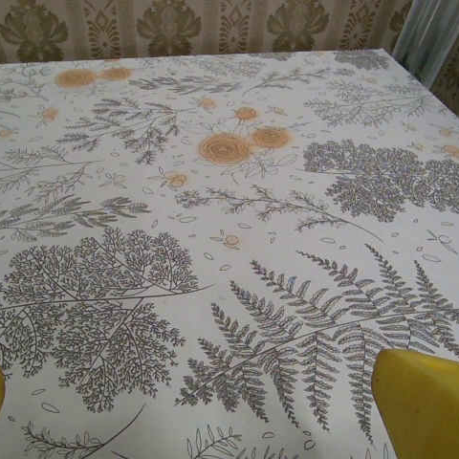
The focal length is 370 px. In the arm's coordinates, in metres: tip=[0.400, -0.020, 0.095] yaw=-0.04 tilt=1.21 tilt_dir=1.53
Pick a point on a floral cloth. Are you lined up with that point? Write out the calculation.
Floral cloth: pixel (185, 246)
Spot straight below the gripper: (187, 455)
Offset right in the image ≈ 0.002 m
Offset up in the image ≈ 0.111 m
Image right, in the arm's axes = (cos(yaw), sin(yaw)) = (cos(-0.04), sin(-0.04)) = (0.999, -0.040)
Image up, in the arm's axes = (-sin(yaw), cos(yaw)) = (0.040, 0.999)
Move = offset right * image right + offset up * image up = 0.002 * (0.999, -0.040) + 0.111 * (0.040, 0.999) = (0.006, 0.111) m
Goal = tip + move = (0.400, -0.020) + (0.006, 0.111) = (0.406, 0.091) m
Distance to move = sqrt(0.006^2 + 0.111^2) = 0.111 m
Lined up (within 0.02 m)? 0.111 >= 0.02, so no
